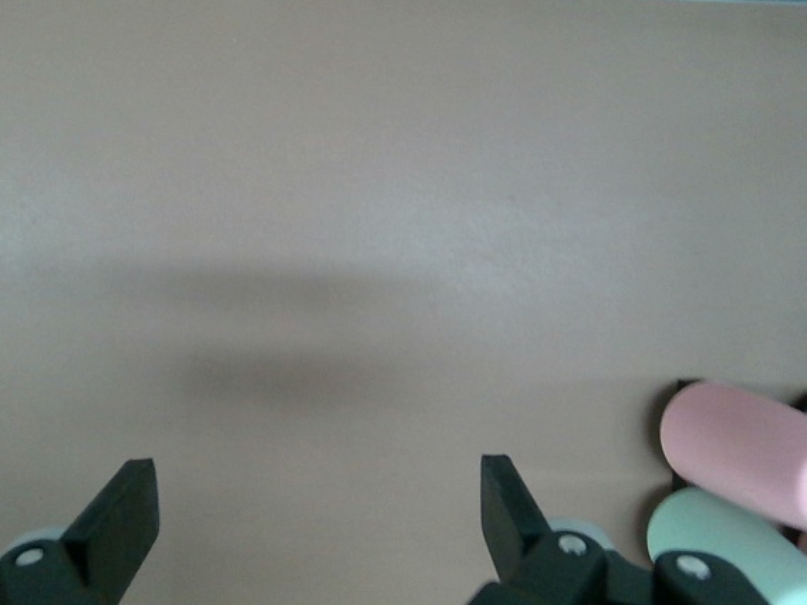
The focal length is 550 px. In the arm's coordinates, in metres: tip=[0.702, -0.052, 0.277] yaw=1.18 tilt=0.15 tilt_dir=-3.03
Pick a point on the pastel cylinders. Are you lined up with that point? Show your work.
Pastel cylinders: at (736, 450)
Spot straight below the gripper: (365, 347)
Gap right in the picture: about 0.234 m
Gap up in the picture: about -0.056 m
Picture right, in the arm's axes = (cos(yaw), sin(yaw)) = (cos(1.18), sin(1.18)) = (0.381, 0.925)
Picture up, in the arm's axes = (-sin(yaw), cos(yaw)) = (-0.925, 0.381)
Move = gap right * picture right + gap up * picture up = 0.234 * (0.381, 0.925) + (-0.056) * (-0.925, 0.381) = (0.141, 0.195) m
New position = tip + move = (0.702, -0.052) + (0.141, 0.195) = (0.843, 0.143) m
Distance to move = sqrt(0.141^2 + 0.195^2) = 0.241 m
Lined up (within 0.02 m)? 0.241 >= 0.02, so no
